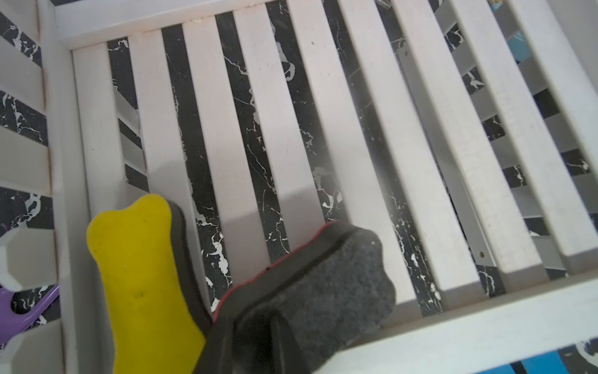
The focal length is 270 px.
sensor-to-spot at x=268, y=108 distance:
14 centimeters
more remote of the spot at x=342, y=153 and the spot at x=282, y=296:
The spot at x=342, y=153
the spot at x=302, y=235 camera depth:
13 centimeters
the spot at x=512, y=213 distance from lens:
15 centimeters
straight-line distance the spot at x=272, y=50 to the spot at x=268, y=108:
3 centimeters
the spot at x=529, y=260 distance to camera:
14 centimeters
range to the spot at x=272, y=50:
14 centimeters
